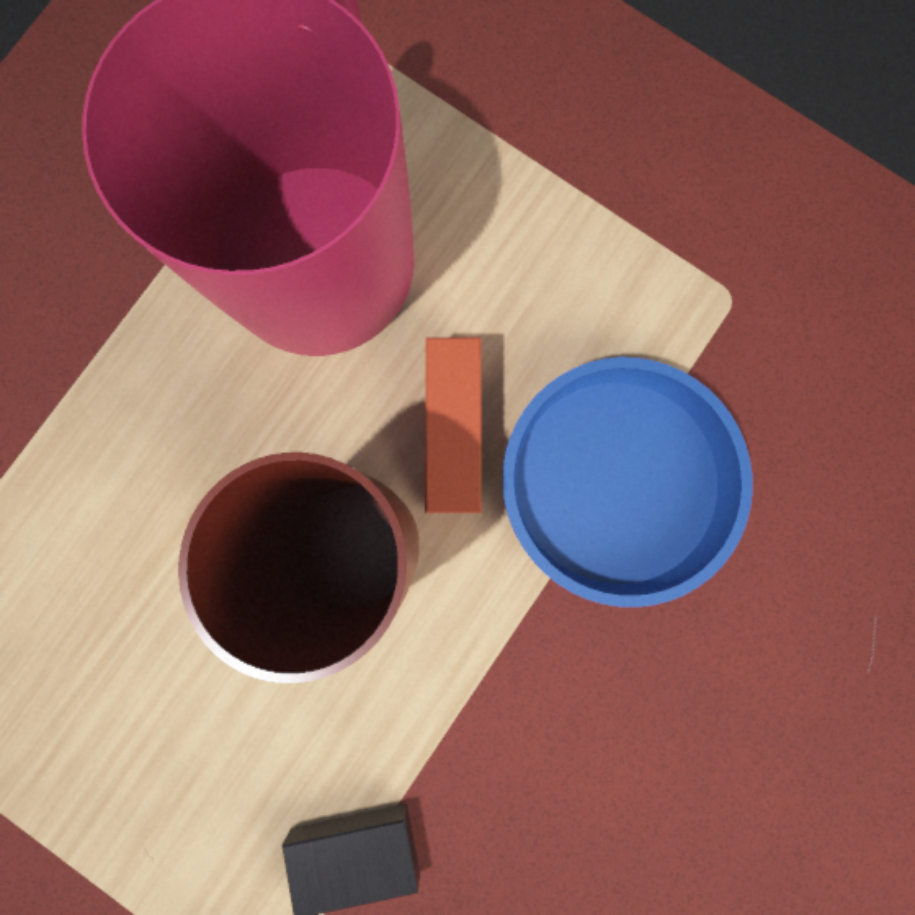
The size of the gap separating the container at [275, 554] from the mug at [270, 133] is 56 millimetres.
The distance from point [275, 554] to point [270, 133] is 180 millimetres.
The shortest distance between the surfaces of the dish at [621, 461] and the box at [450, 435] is 10 millimetres.
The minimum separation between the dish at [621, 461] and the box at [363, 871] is 117 millimetres.
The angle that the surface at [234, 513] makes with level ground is 90 degrees.
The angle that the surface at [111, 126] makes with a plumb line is 0 degrees.
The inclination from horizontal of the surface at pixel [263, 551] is 88 degrees.
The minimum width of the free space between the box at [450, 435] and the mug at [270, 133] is 23 millimetres.
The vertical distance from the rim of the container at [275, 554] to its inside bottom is 109 millimetres.
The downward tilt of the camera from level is 85 degrees.
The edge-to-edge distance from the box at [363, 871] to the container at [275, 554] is 86 millimetres.
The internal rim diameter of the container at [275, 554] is 58 millimetres.
